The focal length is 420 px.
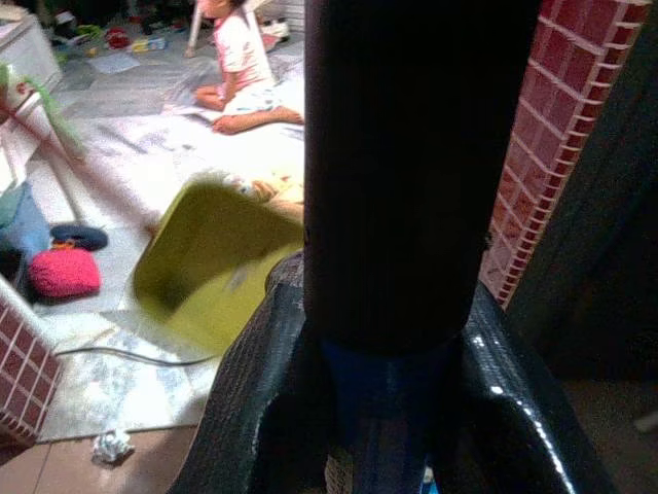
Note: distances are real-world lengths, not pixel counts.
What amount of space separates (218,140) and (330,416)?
4.981ft

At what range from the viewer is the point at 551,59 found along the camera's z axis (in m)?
0.470

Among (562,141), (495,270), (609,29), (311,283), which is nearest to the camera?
(311,283)

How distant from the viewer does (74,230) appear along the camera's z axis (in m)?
1.093

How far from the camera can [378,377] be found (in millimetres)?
60

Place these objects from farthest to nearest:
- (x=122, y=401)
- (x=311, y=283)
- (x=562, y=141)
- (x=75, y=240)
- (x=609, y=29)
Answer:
1. (x=75, y=240)
2. (x=122, y=401)
3. (x=562, y=141)
4. (x=609, y=29)
5. (x=311, y=283)

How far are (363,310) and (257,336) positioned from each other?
17mm

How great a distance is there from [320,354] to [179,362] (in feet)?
3.022

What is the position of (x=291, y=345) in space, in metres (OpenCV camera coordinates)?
(-0.005, 0.015, 0.060)

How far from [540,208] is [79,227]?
3.604 ft

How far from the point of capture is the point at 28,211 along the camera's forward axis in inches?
40.19

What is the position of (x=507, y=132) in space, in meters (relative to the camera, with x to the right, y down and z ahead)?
(0.026, -0.016, 0.060)

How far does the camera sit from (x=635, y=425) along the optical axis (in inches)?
32.37

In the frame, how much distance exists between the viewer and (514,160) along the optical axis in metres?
0.567

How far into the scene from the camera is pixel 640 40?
0.369m

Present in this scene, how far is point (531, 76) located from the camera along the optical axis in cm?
50.7

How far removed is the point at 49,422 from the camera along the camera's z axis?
0.809m

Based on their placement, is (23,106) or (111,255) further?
(111,255)

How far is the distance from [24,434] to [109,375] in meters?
0.164

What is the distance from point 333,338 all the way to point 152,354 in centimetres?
95.6

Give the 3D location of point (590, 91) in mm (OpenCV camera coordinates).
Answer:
(268, -155, 420)

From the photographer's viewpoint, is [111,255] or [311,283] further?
[111,255]
